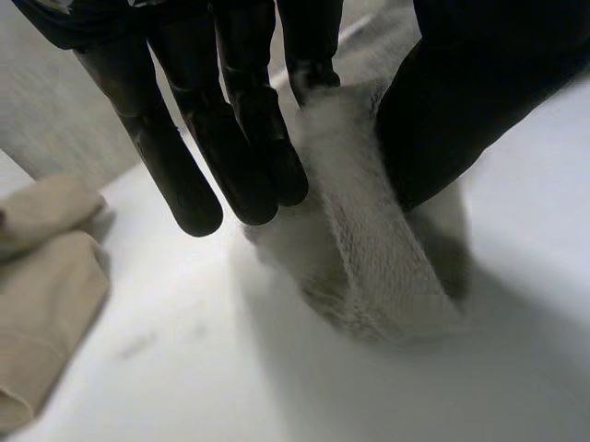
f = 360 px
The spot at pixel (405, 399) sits 0.131 m from the camera.
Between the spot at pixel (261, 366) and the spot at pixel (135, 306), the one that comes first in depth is the spot at pixel (261, 366).
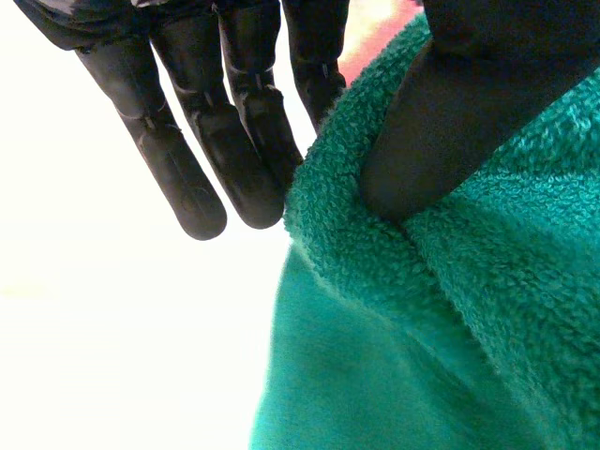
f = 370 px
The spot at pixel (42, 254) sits 0.524 m from the camera.
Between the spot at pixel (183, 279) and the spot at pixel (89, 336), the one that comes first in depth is the spot at pixel (183, 279).
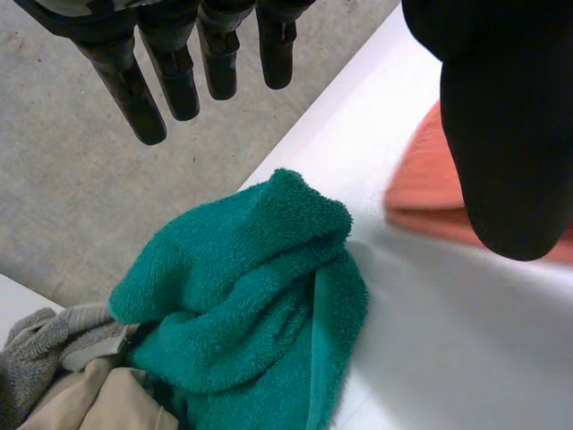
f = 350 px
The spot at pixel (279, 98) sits 0.670 m from the camera.
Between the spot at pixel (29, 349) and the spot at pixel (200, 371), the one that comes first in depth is the spot at pixel (200, 371).
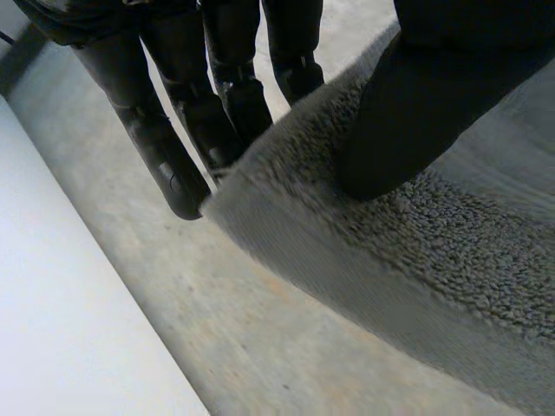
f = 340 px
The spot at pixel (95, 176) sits 0.843 m from the camera.
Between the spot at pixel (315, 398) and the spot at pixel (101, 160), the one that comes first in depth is the spot at pixel (315, 398).
